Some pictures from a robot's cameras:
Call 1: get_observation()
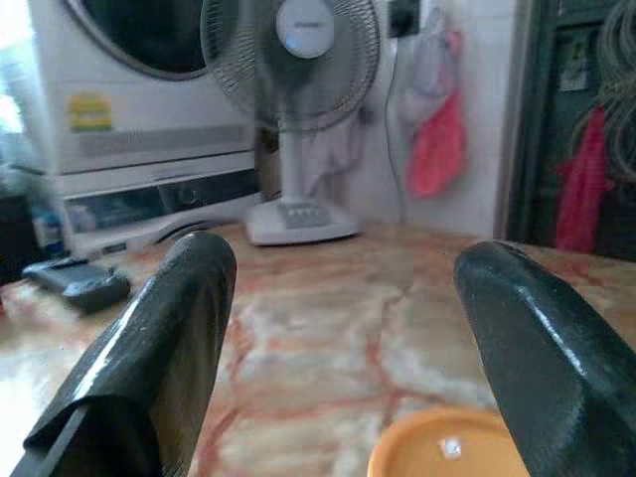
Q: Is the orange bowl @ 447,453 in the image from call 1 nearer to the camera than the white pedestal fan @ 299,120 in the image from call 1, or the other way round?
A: orange bowl
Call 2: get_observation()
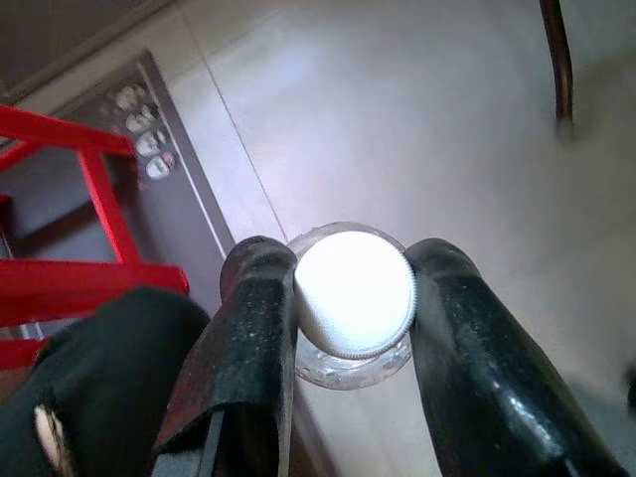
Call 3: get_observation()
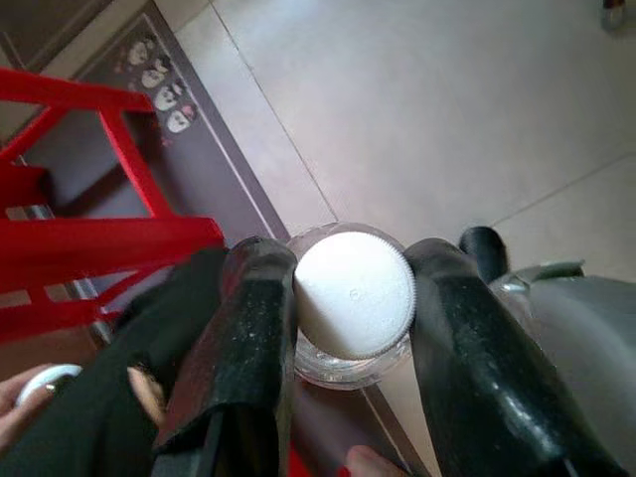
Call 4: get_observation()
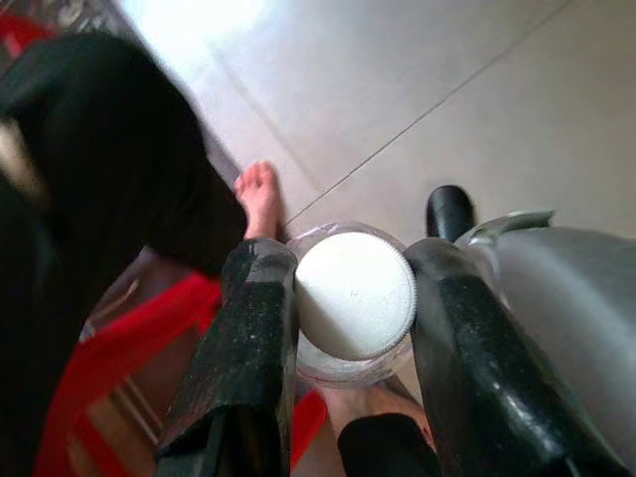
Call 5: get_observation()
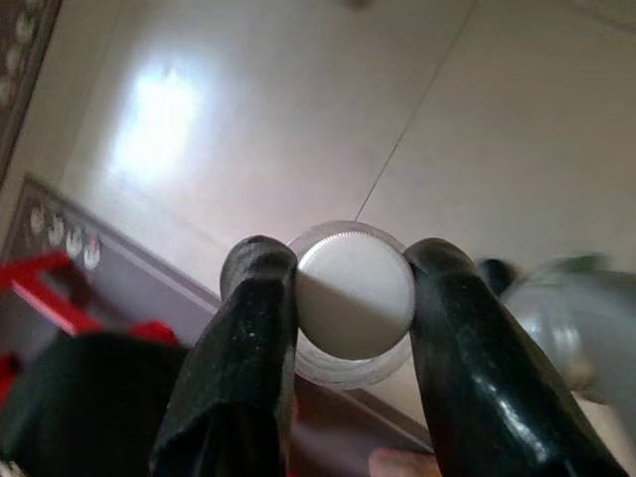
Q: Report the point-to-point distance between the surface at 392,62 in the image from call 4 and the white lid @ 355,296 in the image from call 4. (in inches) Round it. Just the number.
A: 25
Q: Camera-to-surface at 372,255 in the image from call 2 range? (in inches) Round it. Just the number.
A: 3
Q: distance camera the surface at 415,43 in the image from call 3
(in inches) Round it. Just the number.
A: 25
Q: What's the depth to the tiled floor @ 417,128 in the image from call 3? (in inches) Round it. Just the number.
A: 25
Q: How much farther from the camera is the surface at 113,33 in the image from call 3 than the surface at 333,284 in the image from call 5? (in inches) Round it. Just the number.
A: 28
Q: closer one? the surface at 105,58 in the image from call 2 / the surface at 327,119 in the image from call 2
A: surface at 327,119 in the image from call 2
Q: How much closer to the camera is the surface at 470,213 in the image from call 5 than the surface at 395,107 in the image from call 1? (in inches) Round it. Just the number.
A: 16
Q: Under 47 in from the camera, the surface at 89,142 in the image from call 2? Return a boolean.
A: true
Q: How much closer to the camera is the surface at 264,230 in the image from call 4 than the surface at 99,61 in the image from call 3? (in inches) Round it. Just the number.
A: 7
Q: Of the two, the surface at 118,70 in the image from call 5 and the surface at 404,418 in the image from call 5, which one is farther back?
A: surface at 118,70 in the image from call 5
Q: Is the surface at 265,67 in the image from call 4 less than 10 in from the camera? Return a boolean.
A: false
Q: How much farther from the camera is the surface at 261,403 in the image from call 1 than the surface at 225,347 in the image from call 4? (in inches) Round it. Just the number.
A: 12
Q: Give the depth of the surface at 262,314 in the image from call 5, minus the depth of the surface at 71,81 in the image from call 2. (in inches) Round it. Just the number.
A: -30
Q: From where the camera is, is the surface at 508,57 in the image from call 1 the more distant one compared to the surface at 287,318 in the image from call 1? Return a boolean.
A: true
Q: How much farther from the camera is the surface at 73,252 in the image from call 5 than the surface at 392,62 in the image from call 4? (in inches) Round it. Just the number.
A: 9
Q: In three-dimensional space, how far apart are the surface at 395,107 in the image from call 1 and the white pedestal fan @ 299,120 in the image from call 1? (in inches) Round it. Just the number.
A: 12
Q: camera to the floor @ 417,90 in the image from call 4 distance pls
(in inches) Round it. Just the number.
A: 25
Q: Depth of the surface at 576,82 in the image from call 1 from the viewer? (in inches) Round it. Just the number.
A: 35
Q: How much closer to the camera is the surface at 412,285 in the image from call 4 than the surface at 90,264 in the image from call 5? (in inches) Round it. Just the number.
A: 31
